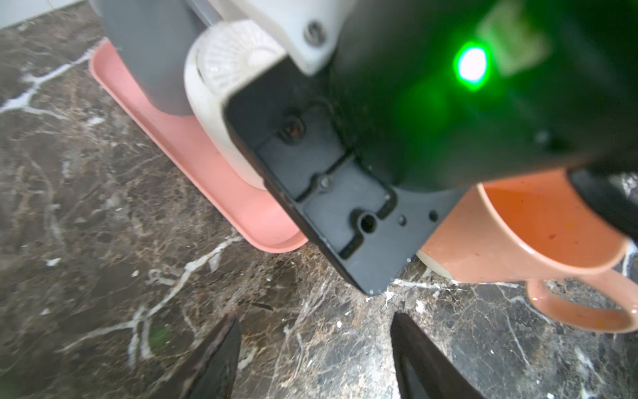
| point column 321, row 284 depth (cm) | 17.8 |
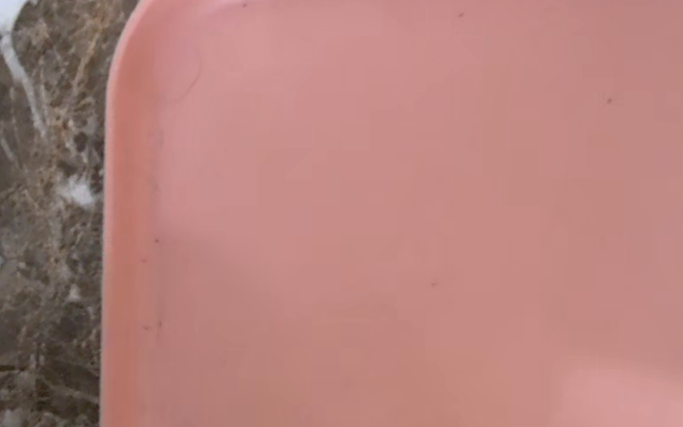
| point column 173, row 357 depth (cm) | 16.6 |
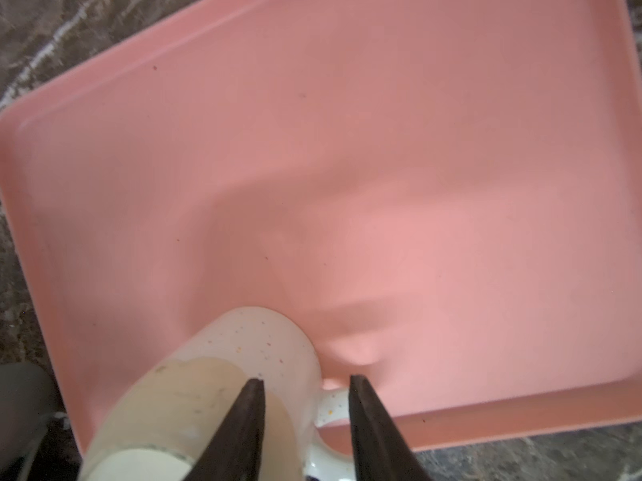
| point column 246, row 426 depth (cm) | 7.0 |
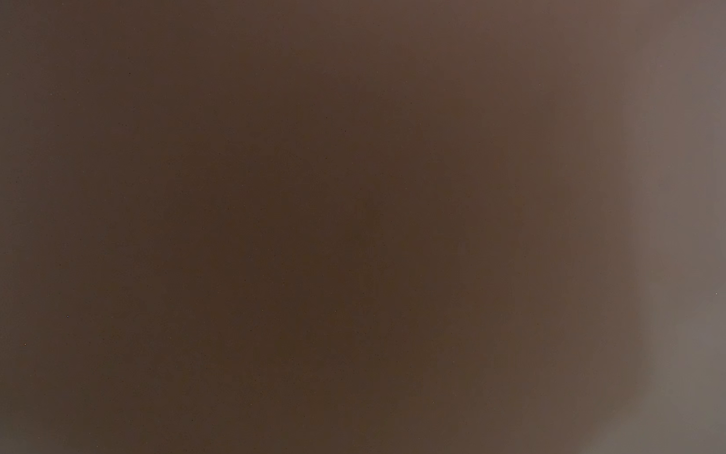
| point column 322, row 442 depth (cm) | 6.9 |
